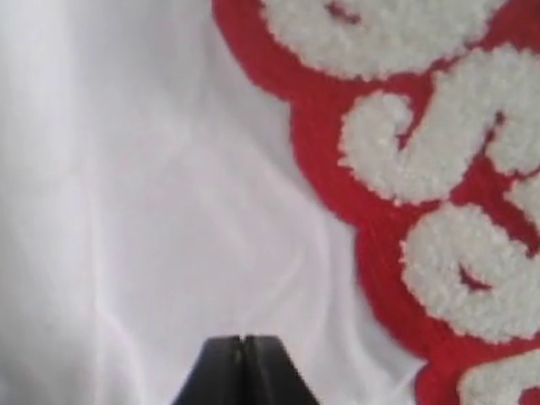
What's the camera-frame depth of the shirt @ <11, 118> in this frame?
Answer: 0.153 metres.
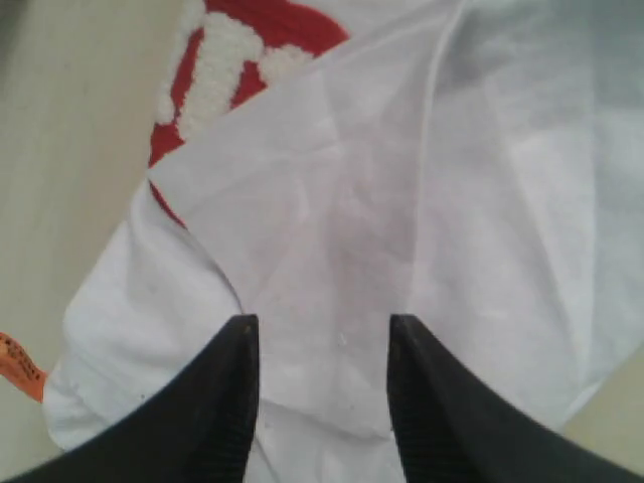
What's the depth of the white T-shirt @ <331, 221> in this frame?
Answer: 0.159 metres.
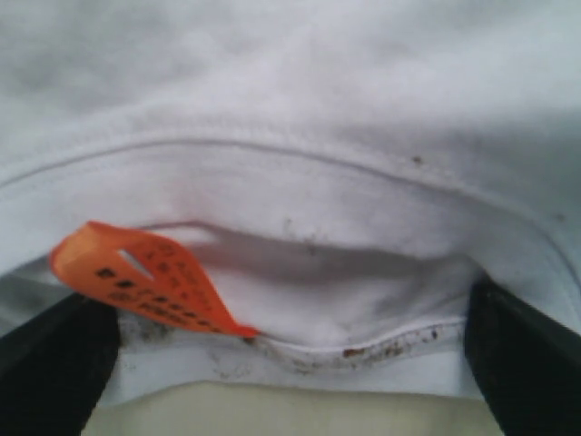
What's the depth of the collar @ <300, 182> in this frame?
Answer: 0.097 metres.
